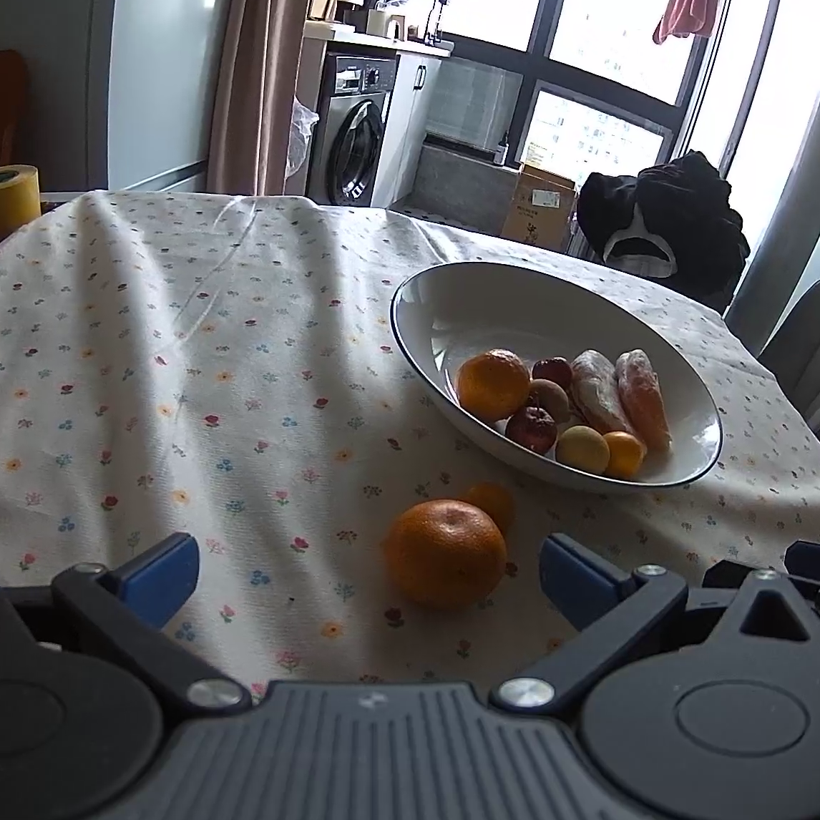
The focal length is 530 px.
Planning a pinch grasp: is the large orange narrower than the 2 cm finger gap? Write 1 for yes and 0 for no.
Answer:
0
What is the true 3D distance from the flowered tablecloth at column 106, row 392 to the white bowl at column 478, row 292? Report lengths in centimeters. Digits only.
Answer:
23.7
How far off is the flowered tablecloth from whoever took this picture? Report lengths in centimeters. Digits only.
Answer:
24.3
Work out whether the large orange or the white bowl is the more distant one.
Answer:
white bowl
